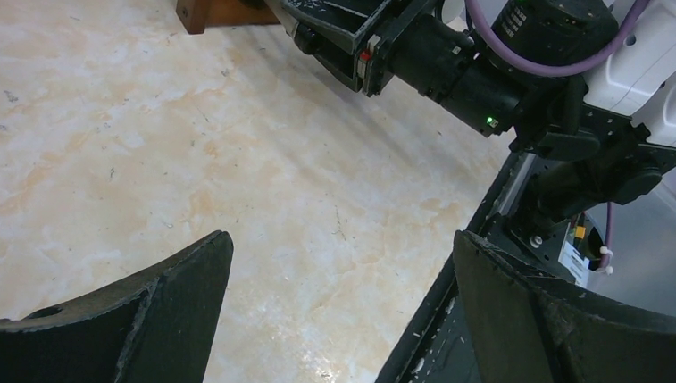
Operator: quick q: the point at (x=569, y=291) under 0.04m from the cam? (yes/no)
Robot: No.
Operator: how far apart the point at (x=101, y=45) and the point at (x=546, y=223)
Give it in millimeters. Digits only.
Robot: 465
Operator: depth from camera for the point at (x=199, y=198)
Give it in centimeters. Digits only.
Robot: 27.9
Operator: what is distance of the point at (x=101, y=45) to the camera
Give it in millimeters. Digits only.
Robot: 305
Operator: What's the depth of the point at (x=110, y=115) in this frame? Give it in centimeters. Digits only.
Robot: 28.0
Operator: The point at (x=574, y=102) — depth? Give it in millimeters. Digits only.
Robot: 275
